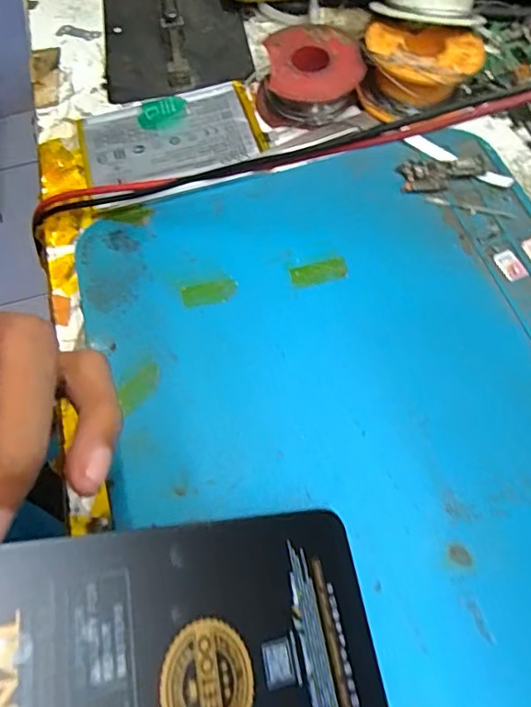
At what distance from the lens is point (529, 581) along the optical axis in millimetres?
192

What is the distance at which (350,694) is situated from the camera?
170mm

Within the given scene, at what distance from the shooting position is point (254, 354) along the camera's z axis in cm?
22.0

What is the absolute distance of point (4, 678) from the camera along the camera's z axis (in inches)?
4.67

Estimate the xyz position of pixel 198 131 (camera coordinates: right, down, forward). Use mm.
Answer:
(-33, -109, 252)

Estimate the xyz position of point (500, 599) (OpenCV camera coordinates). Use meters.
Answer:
(0.071, 0.073, 0.190)

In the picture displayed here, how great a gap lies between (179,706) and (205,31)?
0.296 meters

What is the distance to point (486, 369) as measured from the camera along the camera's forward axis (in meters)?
0.216

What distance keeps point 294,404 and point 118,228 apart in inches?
4.31

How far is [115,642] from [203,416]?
87 millimetres

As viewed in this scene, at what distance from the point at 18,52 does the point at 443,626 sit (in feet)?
4.980

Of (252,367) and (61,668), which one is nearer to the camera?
(61,668)

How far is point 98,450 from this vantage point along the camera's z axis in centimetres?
13.6

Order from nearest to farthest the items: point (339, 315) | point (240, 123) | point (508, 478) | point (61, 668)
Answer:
1. point (61, 668)
2. point (508, 478)
3. point (339, 315)
4. point (240, 123)

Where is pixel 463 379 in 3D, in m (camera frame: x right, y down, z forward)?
(0.073, 0.007, 0.215)

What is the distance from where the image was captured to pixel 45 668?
124mm

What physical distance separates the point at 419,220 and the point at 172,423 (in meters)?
0.135

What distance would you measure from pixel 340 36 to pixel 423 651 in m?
0.251

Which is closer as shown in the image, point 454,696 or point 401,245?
point 454,696

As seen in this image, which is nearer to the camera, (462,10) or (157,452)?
(157,452)

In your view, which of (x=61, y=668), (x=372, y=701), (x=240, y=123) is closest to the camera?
(x=61, y=668)

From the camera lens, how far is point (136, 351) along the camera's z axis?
217 mm

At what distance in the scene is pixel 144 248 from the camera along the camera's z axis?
23.5cm
